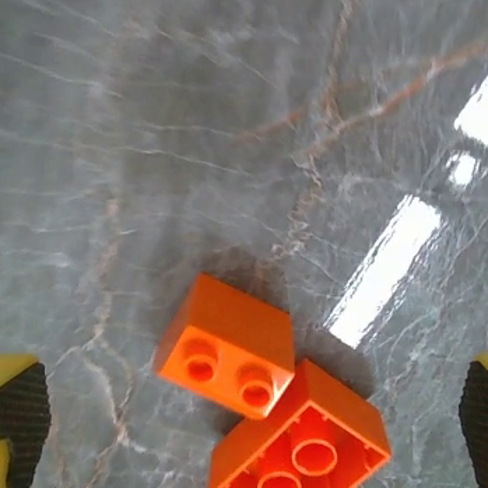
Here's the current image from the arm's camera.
If a cursor moved straight across the picture from right to left, would it pass the square orange plastic brick at (299, 455) before the small orange sloped plastic brick at (223, 348)?

yes

Rotate this image 180 degrees: would the small orange sloped plastic brick at (223, 348) then appear lower than the square orange plastic brick at (299, 455)?

yes

If a horizontal line swept down the image from its top edge, which would it touch first, the small orange sloped plastic brick at (223, 348) or the square orange plastic brick at (299, 455)?

the small orange sloped plastic brick

